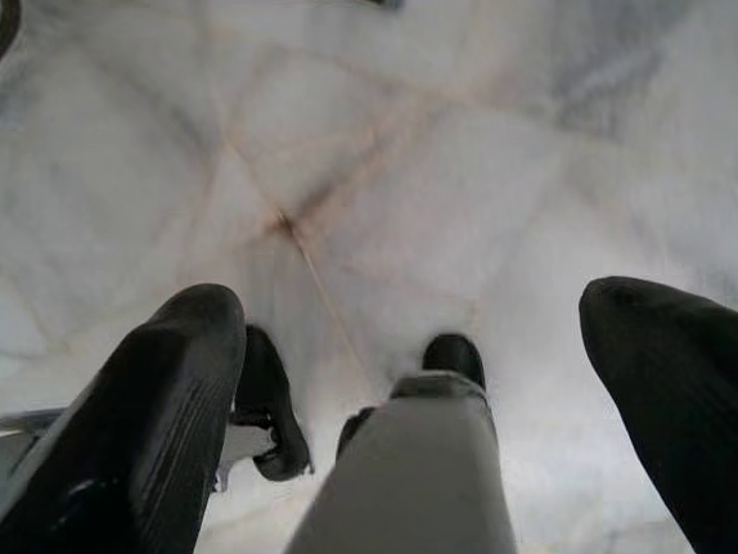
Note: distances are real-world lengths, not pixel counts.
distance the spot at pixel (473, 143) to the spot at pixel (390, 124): 105mm
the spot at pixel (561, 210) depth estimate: 607mm
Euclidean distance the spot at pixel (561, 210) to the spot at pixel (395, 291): 216mm
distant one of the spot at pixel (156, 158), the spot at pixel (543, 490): the spot at pixel (156, 158)
